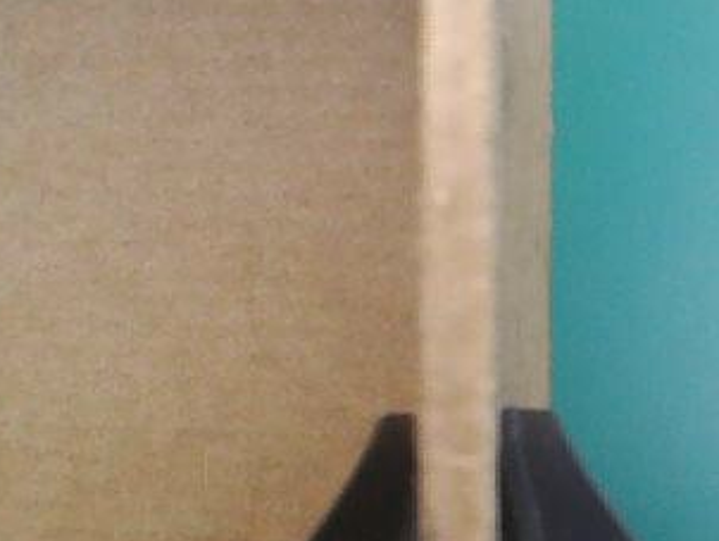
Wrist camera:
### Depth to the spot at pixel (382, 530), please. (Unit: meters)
0.095

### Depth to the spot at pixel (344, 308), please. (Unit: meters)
0.179

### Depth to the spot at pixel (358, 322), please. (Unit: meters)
0.179

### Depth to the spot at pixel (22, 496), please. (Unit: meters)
0.185

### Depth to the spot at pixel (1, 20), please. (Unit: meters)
0.180

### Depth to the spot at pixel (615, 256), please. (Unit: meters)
0.429

